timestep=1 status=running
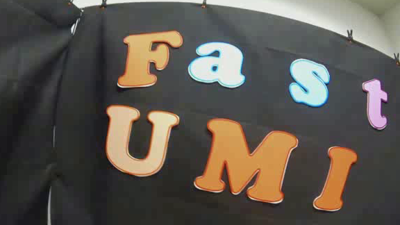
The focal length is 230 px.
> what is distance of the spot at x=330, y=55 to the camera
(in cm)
88.3 centimeters
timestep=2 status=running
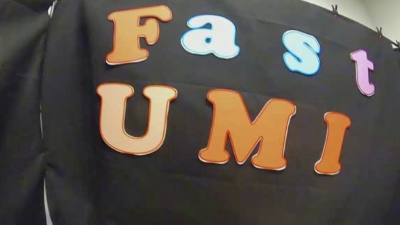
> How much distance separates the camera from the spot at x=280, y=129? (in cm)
80.4 centimeters
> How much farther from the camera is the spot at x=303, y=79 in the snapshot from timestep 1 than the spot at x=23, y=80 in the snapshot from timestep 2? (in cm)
18.5 centimeters
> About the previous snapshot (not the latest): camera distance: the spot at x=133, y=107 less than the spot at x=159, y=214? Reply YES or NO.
NO
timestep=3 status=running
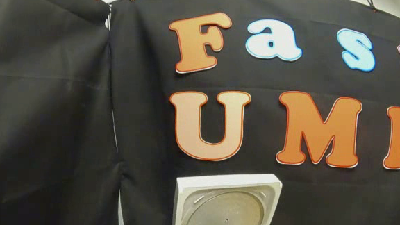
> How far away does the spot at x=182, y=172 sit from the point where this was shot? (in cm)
85.2 centimeters
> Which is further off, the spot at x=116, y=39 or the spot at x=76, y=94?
the spot at x=116, y=39
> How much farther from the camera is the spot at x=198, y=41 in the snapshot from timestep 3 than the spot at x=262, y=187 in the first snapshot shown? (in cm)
14.8 centimeters
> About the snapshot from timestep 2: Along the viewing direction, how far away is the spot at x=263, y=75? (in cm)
82.5 centimeters
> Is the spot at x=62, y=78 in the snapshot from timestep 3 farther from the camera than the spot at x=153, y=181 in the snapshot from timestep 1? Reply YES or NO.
NO
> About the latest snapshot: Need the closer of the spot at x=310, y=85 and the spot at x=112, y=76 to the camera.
the spot at x=310, y=85
